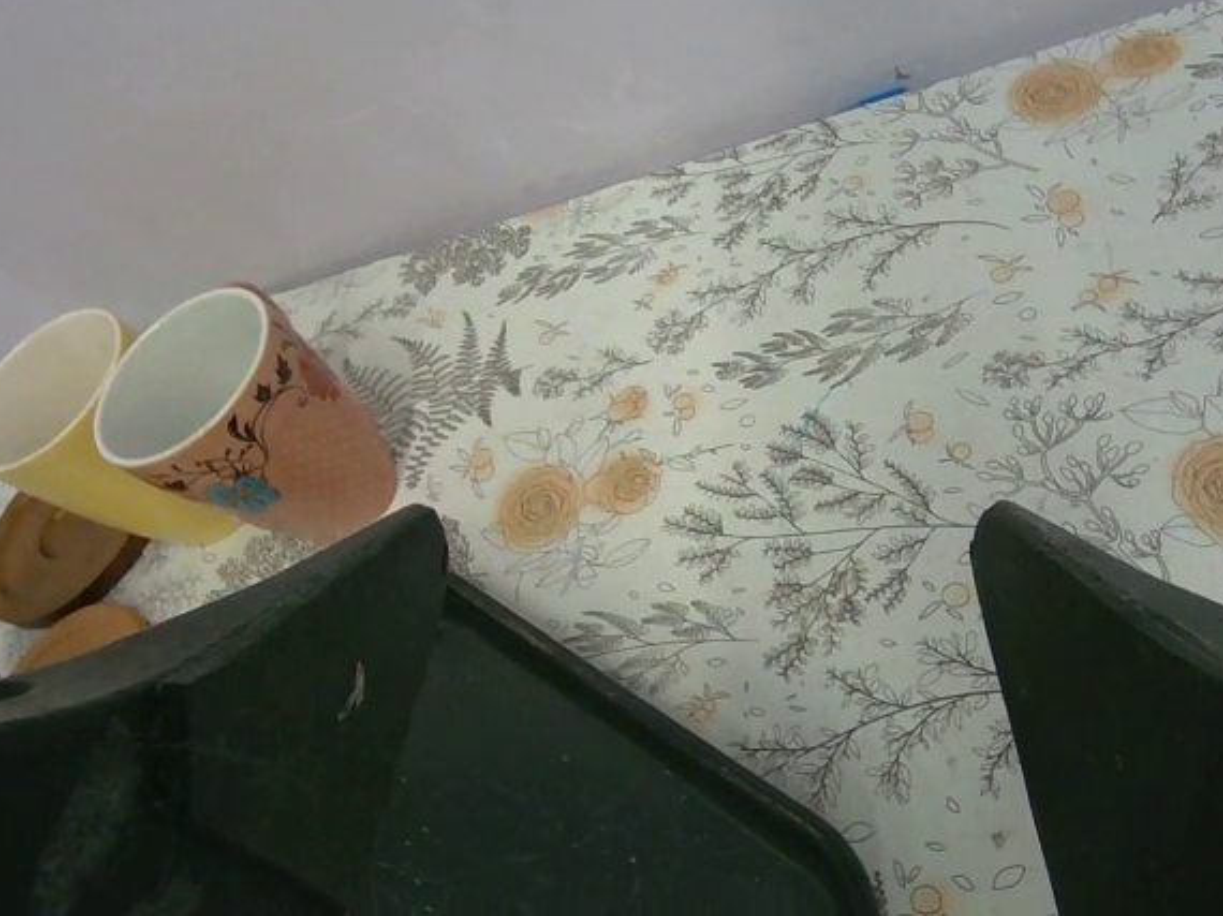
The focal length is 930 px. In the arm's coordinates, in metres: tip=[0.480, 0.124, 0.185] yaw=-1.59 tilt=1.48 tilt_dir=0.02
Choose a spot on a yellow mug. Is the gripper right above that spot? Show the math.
Yellow mug: at (31, 445)
Spot straight below the gripper: (912, 773)
Gap right in the picture ~ -0.343 m
Gap up in the picture ~ 0.138 m
Picture right, in the arm's axes = (cos(yaw), sin(yaw)) = (cos(-1.59), sin(-1.59)) = (-0.019, -1.000)
Picture up, in the arm's axes = (-sin(yaw), cos(yaw)) = (1.000, -0.019)
Move = gap right * picture right + gap up * picture up = -0.343 * (-0.019, -1.000) + 0.138 * (1.000, -0.019) = (0.145, 0.340) m
Goal = tip + move = (0.480, 0.124) + (0.145, 0.340) = (0.625, 0.464) m
Length of the move = sqrt(0.145**2 + 0.340**2) = 0.370 m
Lined up (within 0.02 m)? 0.370 >= 0.02, so no
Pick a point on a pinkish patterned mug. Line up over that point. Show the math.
Pinkish patterned mug: at (232, 421)
Spot straight below the gripper: (912, 773)
Gap right in the picture ~ -0.215 m
Gap up in the picture ~ 0.116 m
Picture right, in the arm's axes = (cos(yaw), sin(yaw)) = (cos(-1.59), sin(-1.59)) = (-0.019, -1.000)
Picture up, in the arm's axes = (-sin(yaw), cos(yaw)) = (1.000, -0.019)
Move = gap right * picture right + gap up * picture up = -0.215 * (-0.019, -1.000) + 0.116 * (1.000, -0.019) = (0.120, 0.213) m
Goal = tip + move = (0.480, 0.124) + (0.120, 0.213) = (0.600, 0.337) m
Length of the move = sqrt(0.120**2 + 0.213**2) = 0.244 m
Lined up to begin with (within 0.02 m)? 0.244 >= 0.02, so no
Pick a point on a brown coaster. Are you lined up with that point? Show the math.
Brown coaster: at (76, 627)
Spot straight below the gripper: (912, 773)
Gap right in the picture ~ -0.389 m
Gap up in the picture ~ 0.093 m
Picture right, in the arm's axes = (cos(yaw), sin(yaw)) = (cos(-1.59), sin(-1.59)) = (-0.019, -1.000)
Picture up, in the arm's axes = (-sin(yaw), cos(yaw)) = (1.000, -0.019)
Move = gap right * picture right + gap up * picture up = -0.389 * (-0.019, -1.000) + 0.093 * (1.000, -0.019) = (0.100, 0.387) m
Goal = tip + move = (0.480, 0.124) + (0.100, 0.387) = (0.580, 0.511) m
Length of the move = sqrt(0.100**2 + 0.387**2) = 0.400 m
Lined up (within 0.02 m)? 0.400 >= 0.02, so no
